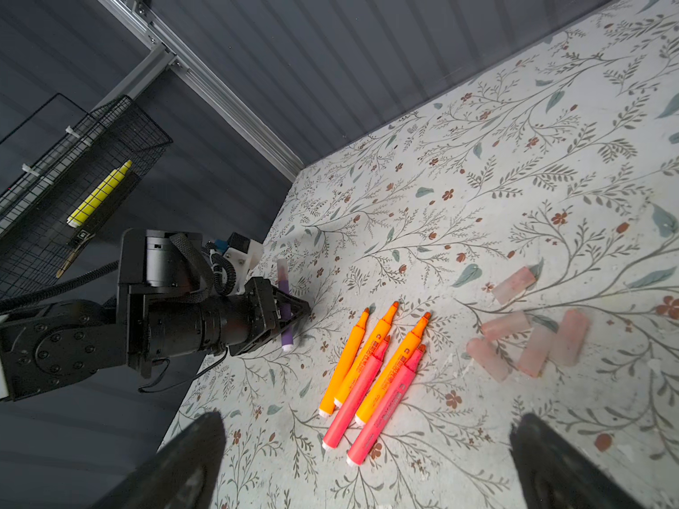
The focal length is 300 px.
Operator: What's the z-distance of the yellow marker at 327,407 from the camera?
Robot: 32.5 centimeters
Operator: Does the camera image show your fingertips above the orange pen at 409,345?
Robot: no
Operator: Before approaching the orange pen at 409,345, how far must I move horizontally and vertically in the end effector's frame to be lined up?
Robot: right by 3.6 centimeters and down by 11.4 centimeters
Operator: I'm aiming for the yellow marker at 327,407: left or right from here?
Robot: left
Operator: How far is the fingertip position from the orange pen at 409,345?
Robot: 20.8 centimeters
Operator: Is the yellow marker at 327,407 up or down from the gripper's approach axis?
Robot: down
